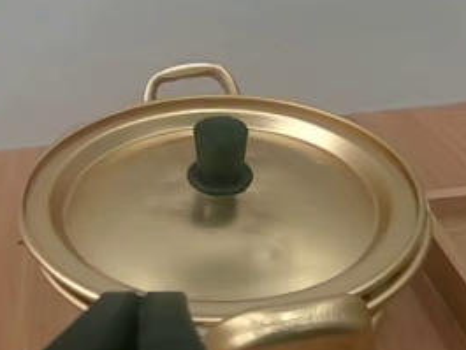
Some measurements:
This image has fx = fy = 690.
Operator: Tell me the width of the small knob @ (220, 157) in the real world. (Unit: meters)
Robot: Looks like 0.020 m.
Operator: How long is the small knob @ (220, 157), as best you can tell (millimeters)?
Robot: 33 mm.
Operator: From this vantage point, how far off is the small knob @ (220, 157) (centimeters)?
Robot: About 28.0 cm from the camera.
